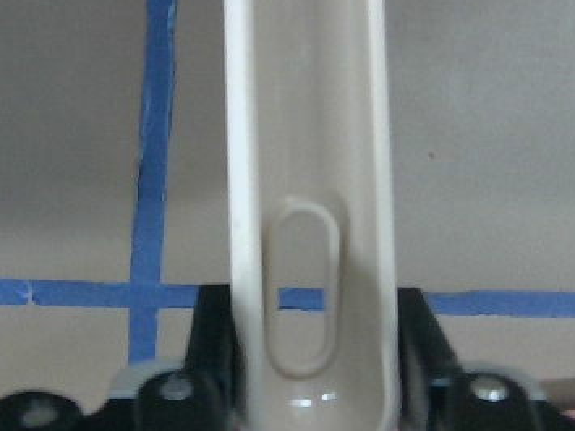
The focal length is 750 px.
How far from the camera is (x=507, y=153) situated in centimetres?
26.1

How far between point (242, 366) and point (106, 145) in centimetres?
11.8

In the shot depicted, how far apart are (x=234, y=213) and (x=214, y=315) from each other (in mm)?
20

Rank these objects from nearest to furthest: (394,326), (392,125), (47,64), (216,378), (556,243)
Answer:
1. (216,378)
2. (394,326)
3. (47,64)
4. (392,125)
5. (556,243)

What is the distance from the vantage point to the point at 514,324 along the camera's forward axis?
0.277m

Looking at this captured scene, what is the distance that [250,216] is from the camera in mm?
145

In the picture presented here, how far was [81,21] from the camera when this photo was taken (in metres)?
0.227

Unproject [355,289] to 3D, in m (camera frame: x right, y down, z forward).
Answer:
(0.014, 0.015, 0.154)

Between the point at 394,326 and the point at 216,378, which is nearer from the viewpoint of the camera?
the point at 216,378

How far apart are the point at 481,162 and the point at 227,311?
0.145 m

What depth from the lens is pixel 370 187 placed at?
15.2 cm

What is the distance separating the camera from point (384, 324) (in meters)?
0.145

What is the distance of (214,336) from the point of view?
0.133m

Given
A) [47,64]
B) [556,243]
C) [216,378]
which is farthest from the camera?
[556,243]

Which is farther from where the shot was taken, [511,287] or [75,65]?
[511,287]

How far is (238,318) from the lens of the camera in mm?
144

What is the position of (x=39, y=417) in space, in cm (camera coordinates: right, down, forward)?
(-3.4, 2.7, 10.2)

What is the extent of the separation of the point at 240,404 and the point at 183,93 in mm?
123

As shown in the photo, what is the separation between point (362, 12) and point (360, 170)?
0.033m

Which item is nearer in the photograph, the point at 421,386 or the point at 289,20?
the point at 421,386

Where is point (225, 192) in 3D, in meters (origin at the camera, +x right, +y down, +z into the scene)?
(-0.020, -0.008, 0.248)

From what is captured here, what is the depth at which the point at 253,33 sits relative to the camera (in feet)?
0.483

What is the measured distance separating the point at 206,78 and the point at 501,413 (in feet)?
0.527
